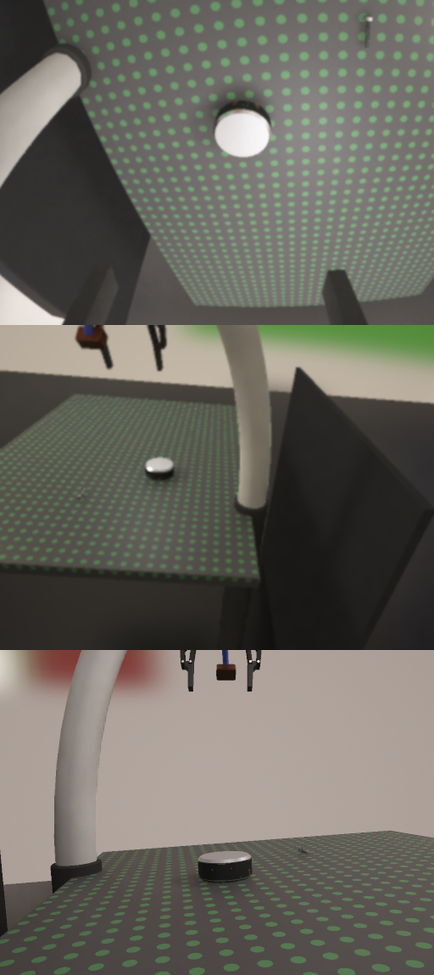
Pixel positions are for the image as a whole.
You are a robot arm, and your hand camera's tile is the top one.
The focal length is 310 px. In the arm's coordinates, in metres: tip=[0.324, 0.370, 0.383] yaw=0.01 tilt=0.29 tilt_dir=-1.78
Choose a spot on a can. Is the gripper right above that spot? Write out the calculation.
Can: at (242, 128)
Where the gripper would land: (250, 43)
Offset right in the picture ≈ -0.006 m
Offset up in the picture ≈ -0.115 m
Picture right, in the arm's axes = (cos(yaw), sin(yaw)) = (cos(0.01), sin(0.01)) = (1.000, 0.010)
Picture up, in the arm's axes = (-sin(yaw), cos(yaw)) = (-0.010, 1.000)
Move = offset right × picture right + offset up × picture up = -0.006 × (1.000, 0.010) + (-0.115) × (-0.010, 1.000) = (-0.005, -0.115) m
Goal = tip + move = (0.324, 0.370) + (-0.005, -0.115) = (0.319, 0.255) m
Length of the move = √((-0.005)² + (-0.115)²) = 0.115 m
Lined up (within 0.02 m)? 0.115 ≥ 0.02, so no
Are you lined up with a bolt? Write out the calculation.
Bolt: at (367, 33)
Where the gripper would land: (250, 43)
Offset right in the picture ≈ 0.150 m
Offset up in the picture ≈ 0.033 m
Picture right, in the arm's axes = (cos(yaw), sin(yaw)) = (cos(0.01), sin(0.01)) = (1.000, 0.010)
Picture up, in the arm's axes = (-sin(yaw), cos(yaw)) = (-0.010, 1.000)
Move = offset right × picture right + offset up × picture up = 0.150 × (1.000, 0.010) + 0.033 × (-0.010, 1.000) = (0.150, 0.035) m
Goal = tip + move = (0.324, 0.370) + (0.150, 0.035) = (0.474, 0.405) m
Length of the move = √(0.150² + 0.035²) = 0.154 m
Lined up (within 0.02 m)? 0.154 ≥ 0.02, so no
